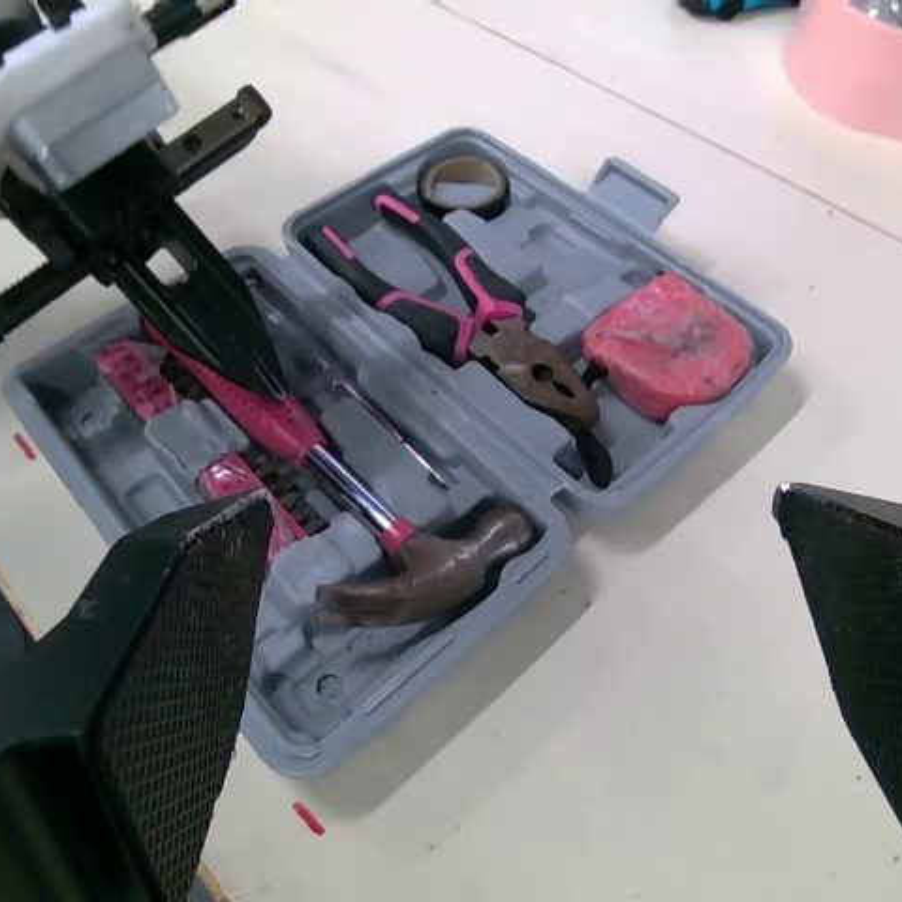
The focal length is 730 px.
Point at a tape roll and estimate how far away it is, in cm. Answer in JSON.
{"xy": [470, 183], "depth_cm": 36.0}
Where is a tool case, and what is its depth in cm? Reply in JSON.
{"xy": [329, 684], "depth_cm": 22.2}
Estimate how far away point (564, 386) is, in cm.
28.1
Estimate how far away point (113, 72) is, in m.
0.171
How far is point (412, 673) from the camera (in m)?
0.219
